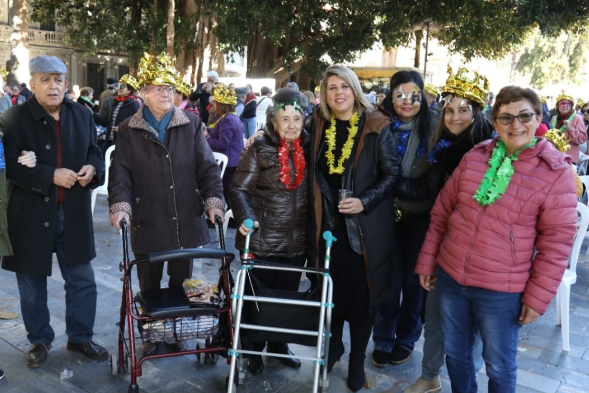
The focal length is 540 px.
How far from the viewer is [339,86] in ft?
10.7

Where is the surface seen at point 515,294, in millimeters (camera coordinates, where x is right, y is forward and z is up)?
(1085, 2656, -484)

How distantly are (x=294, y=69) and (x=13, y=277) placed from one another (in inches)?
584

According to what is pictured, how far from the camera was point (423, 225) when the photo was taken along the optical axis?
3.60m

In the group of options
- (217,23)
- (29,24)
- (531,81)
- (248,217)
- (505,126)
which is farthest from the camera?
(531,81)

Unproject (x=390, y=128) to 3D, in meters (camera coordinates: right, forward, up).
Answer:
(0.65, 3.67, 0.46)

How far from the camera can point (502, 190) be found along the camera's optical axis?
2586 mm

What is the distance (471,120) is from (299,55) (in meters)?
15.7

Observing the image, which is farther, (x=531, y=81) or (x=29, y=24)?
(x=531, y=81)

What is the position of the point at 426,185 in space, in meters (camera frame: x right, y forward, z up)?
(0.85, 3.49, 0.07)

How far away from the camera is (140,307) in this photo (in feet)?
10.4

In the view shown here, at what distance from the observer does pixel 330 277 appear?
297cm

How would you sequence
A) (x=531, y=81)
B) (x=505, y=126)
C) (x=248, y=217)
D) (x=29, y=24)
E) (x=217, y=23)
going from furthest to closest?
(x=531, y=81), (x=29, y=24), (x=217, y=23), (x=248, y=217), (x=505, y=126)

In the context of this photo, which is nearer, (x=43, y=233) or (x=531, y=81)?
(x=43, y=233)

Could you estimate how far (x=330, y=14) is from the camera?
17391mm

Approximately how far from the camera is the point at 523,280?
263cm

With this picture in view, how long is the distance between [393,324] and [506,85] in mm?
1897

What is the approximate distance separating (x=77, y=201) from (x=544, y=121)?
26.3 feet

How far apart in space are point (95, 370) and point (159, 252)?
120cm

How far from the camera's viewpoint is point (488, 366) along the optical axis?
2801 millimetres

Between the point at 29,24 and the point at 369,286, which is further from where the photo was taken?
the point at 29,24

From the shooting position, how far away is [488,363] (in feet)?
9.15

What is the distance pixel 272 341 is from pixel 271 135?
1243 mm
